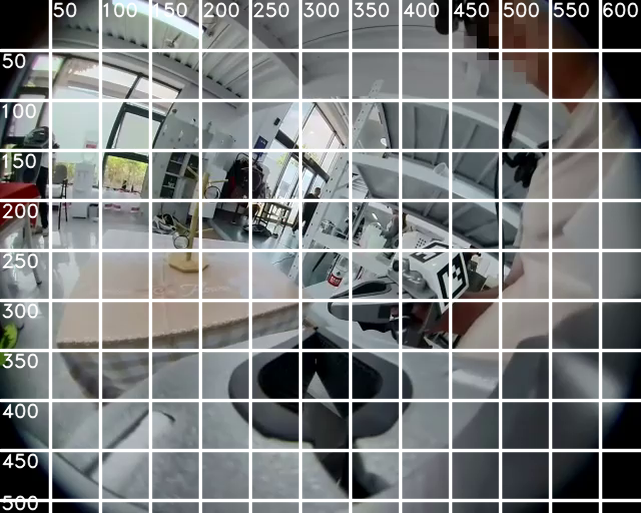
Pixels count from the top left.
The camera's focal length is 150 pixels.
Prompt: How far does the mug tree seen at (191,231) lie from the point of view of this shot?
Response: approximately 44 centimeters

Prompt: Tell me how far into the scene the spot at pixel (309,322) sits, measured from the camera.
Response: approximately 74 centimeters

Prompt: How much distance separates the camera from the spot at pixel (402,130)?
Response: approximately 77 centimeters

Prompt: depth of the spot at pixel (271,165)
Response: approximately 393 centimeters

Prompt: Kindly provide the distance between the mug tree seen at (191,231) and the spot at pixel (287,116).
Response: approximately 491 centimeters

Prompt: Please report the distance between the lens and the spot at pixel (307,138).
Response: approximately 435 centimeters

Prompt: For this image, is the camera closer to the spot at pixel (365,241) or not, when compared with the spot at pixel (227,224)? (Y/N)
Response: Y

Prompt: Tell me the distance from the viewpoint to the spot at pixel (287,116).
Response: approximately 342 centimeters

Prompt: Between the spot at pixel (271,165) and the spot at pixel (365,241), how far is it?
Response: approximately 432 centimeters

